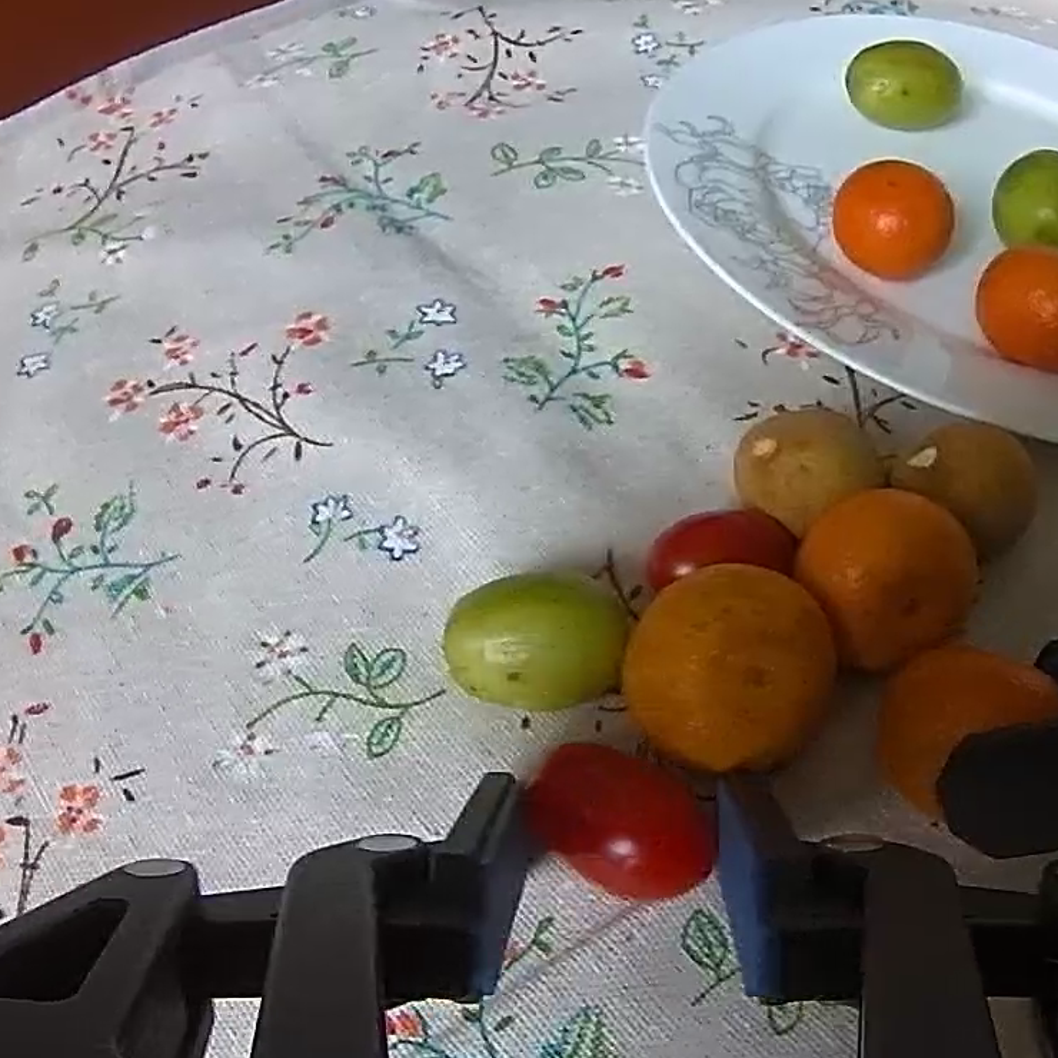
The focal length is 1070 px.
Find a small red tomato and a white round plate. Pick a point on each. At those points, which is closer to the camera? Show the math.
Small red tomato: pixel (615, 815), depth ≈ 15.3 cm
White round plate: pixel (751, 137), depth ≈ 28.7 cm
Compare the depths: 15.3 < 28.7
Closer: small red tomato
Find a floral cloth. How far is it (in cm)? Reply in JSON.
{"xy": [52, 531], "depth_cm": 20.2}
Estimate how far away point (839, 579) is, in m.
0.177
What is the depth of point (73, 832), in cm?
16.4
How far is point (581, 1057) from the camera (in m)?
0.148
